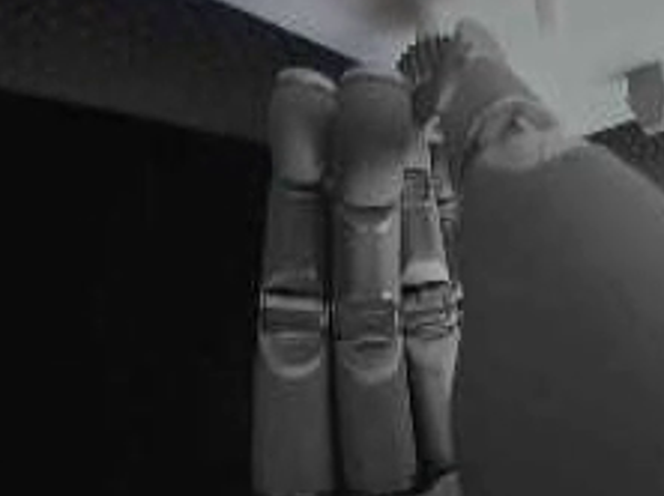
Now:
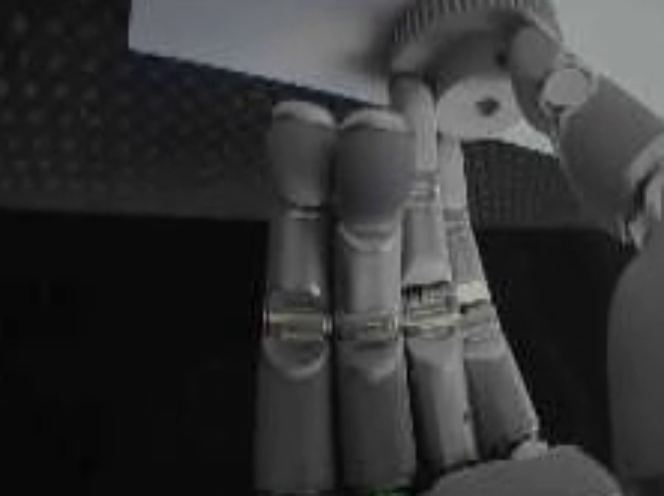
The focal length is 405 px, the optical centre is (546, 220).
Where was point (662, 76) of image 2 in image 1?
out of view
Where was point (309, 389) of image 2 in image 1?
on the gripper
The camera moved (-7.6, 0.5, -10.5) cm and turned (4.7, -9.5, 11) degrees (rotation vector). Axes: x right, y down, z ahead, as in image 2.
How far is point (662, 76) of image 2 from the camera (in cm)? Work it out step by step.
Match in image 1: out of view, so can't triangulate
Estimated depth: about 19.2 cm
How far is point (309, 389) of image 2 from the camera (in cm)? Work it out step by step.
Match in image 1: it moves with the camera, so can't triangulate
Estimated depth: about 7.7 cm
